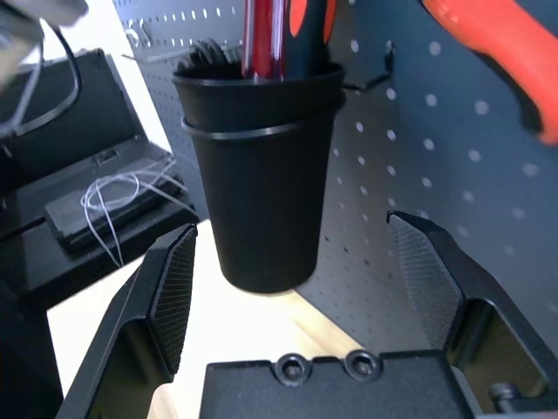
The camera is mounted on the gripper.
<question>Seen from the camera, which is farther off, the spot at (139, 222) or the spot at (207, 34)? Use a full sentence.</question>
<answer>As for the spot at (139, 222) and the spot at (207, 34), the farther away is the spot at (139, 222).</answer>
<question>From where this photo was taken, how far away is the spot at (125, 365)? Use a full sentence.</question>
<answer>Along the camera's viewing axis, the spot at (125, 365) is 3.0 inches out.</answer>
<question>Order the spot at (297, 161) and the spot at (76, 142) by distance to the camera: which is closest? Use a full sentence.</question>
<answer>Between the spot at (297, 161) and the spot at (76, 142), the one more in the foreground is the spot at (297, 161).</answer>
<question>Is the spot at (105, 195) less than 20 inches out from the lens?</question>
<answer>no</answer>
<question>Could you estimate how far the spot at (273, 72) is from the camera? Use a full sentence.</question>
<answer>The spot at (273, 72) appears at a camera distance of 7.2 inches.</answer>
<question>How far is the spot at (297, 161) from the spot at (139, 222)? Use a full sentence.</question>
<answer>distance from the spot at (297, 161) to the spot at (139, 222) is roughly 28.1 inches</answer>
